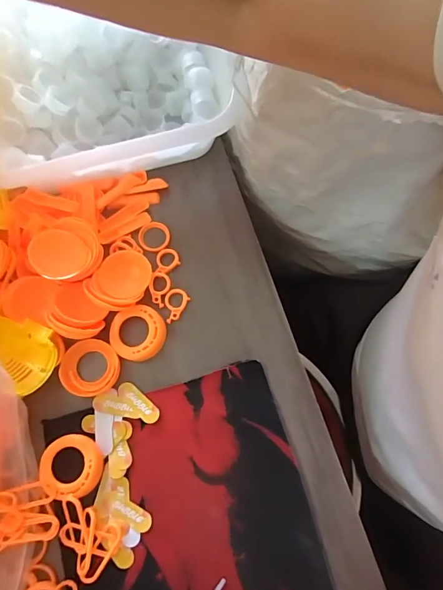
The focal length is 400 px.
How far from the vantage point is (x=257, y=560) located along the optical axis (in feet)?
1.165

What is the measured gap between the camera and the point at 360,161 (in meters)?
0.402

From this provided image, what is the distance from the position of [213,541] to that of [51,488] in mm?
156

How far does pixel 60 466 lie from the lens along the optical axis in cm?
37.1

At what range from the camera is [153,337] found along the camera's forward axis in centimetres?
40.1

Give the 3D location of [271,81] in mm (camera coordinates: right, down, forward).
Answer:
(43, -184, 340)

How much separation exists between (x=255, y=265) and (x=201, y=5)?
24.0 centimetres

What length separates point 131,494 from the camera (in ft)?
1.221

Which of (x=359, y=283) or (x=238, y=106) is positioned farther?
(x=359, y=283)

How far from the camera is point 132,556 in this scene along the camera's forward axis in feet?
1.181

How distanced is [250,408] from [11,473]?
9.39 inches

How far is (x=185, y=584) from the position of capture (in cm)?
35.6

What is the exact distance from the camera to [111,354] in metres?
0.407

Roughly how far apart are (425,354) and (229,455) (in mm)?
202

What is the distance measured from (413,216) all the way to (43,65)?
0.453m

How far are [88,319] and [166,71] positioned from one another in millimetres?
314

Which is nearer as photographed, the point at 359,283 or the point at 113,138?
the point at 113,138

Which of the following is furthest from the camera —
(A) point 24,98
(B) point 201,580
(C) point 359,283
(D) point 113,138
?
(C) point 359,283

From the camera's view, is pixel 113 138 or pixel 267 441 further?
pixel 113 138

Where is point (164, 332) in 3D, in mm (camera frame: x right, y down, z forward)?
(-59, 38, 407)

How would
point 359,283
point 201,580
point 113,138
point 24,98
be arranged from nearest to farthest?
point 201,580, point 24,98, point 113,138, point 359,283

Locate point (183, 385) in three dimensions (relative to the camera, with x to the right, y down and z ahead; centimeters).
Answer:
(-3.8, 9.2, 39.8)

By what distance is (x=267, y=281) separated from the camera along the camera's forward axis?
16.92 inches
